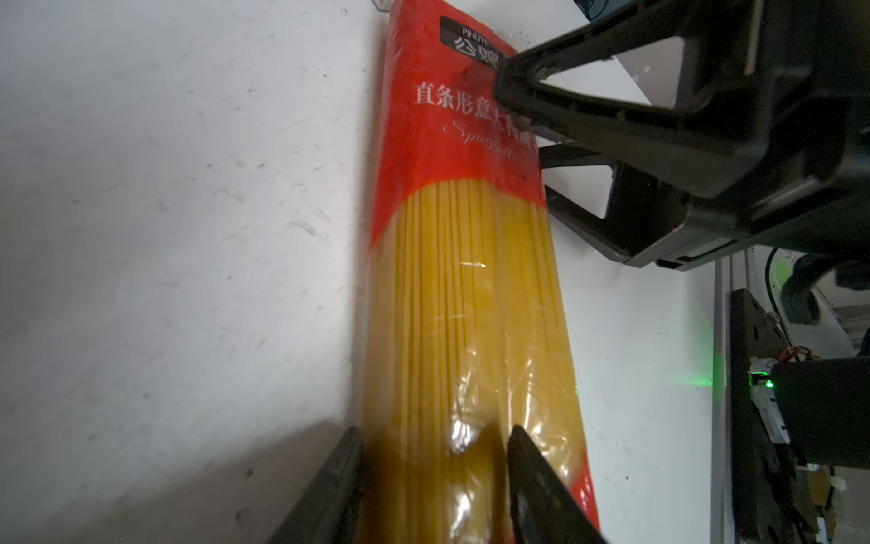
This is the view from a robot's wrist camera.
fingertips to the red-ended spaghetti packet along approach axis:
0.3 inches.
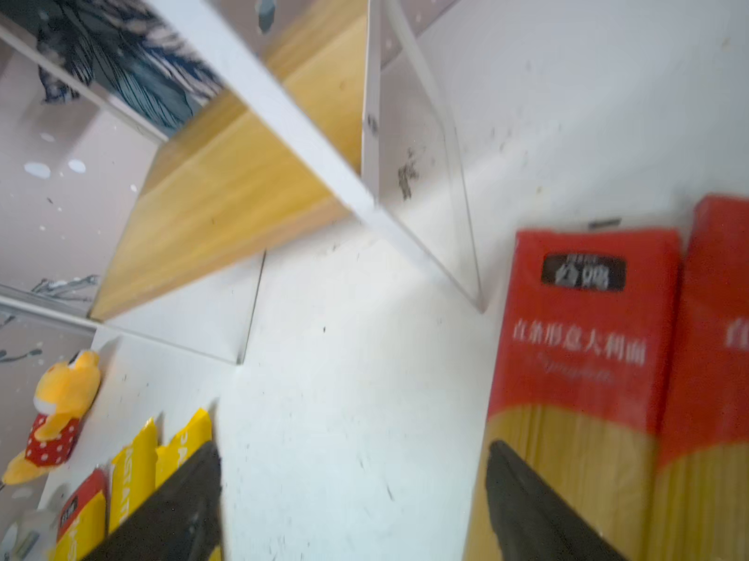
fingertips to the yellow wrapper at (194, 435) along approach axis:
7.1 inches.
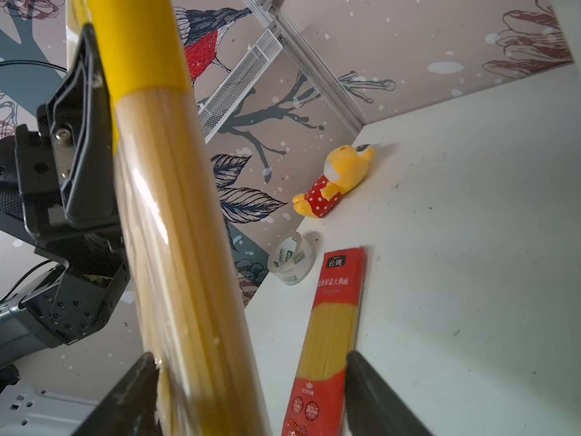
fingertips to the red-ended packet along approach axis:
5.8 inches.
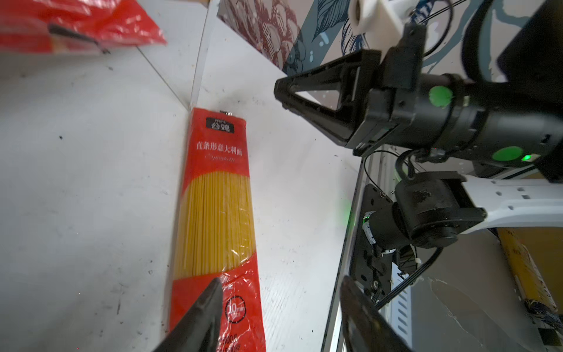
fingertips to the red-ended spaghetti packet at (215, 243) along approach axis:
3.7 inches.
